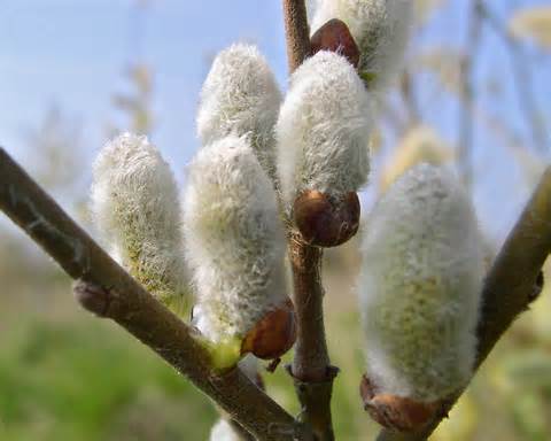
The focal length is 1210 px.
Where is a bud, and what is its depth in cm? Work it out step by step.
Position in the image: (418, 295)
Endpoints: (406, 428), (429, 167)
Span in pixels = sqrt((429 - 406)**2 + (428 - 167)**2) = 262 px
Physical span ~ 1.9 cm
Depth = focal length * physical span / span in pixels = 1210 * 1.9 / 262 = 8.8 cm
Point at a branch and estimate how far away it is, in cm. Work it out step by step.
Position in the image: (311, 341)
Endpoints: (300, 238), (320, 440)
Span in pixels = sqrt((320 - 300)**2 + (440 - 238)**2) = 203 px
Physical span ~ 1.8 cm
Depth = focal length * physical span / span in pixels = 1210 * 1.8 / 203 = 10.7 cm
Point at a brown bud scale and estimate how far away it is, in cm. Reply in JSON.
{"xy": [395, 409], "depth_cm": 9.2}
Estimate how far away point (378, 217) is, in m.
0.091
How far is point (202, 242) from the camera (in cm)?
9.5
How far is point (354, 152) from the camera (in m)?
0.099
